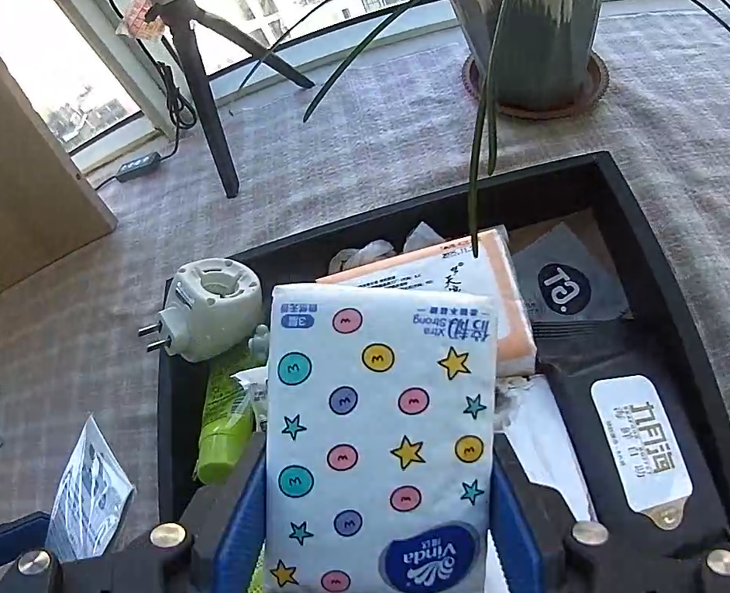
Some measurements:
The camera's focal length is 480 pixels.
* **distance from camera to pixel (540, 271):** 28.6 centimetres
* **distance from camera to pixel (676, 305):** 21.1 centimetres
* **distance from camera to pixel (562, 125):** 34.7 centimetres
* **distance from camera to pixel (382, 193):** 36.1 centimetres
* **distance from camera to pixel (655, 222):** 28.4 centimetres
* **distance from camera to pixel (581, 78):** 33.1 centimetres
